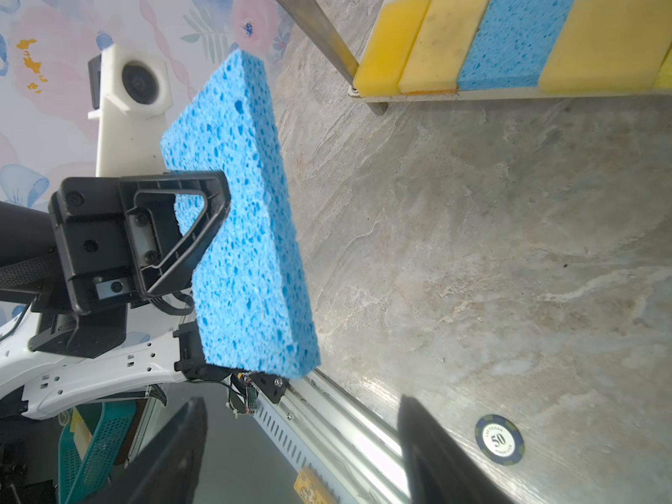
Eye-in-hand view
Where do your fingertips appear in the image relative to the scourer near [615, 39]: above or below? Below.
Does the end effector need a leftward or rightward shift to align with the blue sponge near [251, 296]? Left.
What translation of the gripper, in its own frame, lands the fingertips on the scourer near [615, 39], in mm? Right by 248 millimeters, up by 127 millimeters, forward by 203 millimeters.
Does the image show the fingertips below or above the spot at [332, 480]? Above.
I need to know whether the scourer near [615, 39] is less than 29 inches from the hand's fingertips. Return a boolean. True
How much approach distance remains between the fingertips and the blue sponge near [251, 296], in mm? 38 millimeters.
